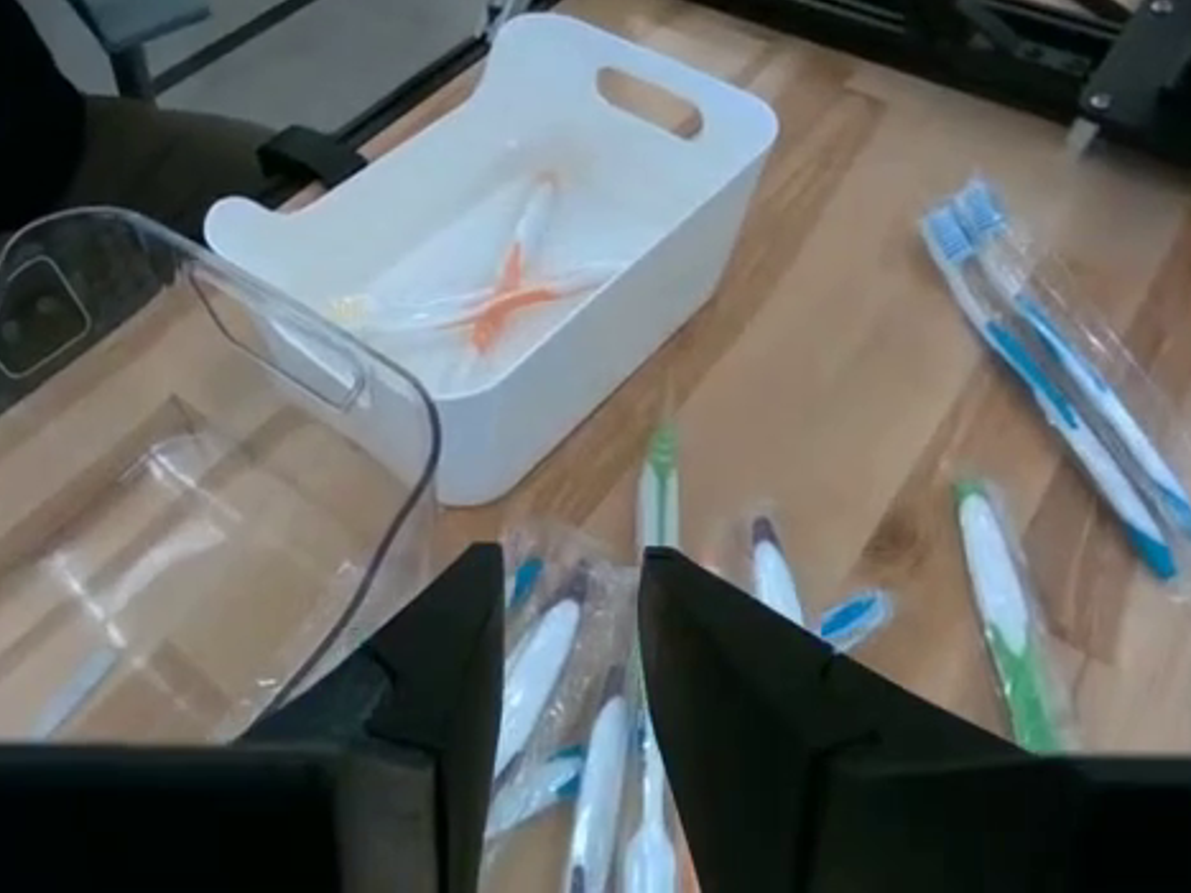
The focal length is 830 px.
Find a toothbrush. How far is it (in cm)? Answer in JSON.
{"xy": [949, 251], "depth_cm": 37.3}
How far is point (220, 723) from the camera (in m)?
0.27
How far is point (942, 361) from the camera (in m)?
0.35
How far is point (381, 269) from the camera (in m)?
0.38
